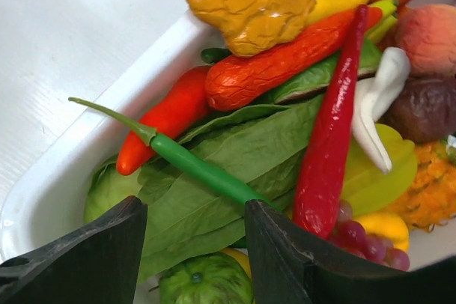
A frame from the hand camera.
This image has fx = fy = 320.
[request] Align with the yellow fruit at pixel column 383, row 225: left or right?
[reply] right
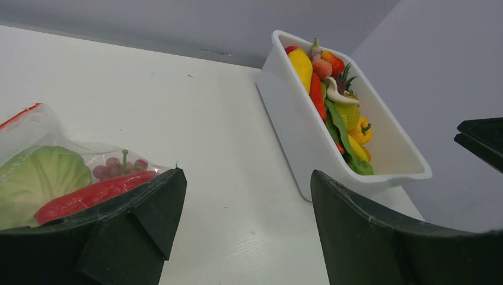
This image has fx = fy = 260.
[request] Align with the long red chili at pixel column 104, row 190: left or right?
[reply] left
